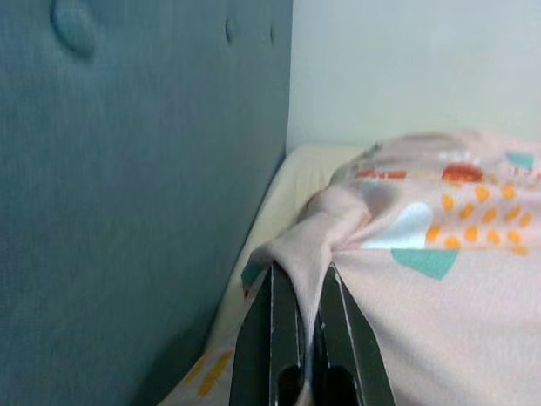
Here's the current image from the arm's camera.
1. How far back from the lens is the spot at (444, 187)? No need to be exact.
14 centimetres.
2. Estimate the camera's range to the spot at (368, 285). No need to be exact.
11 centimetres.
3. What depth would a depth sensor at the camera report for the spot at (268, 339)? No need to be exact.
8 centimetres.
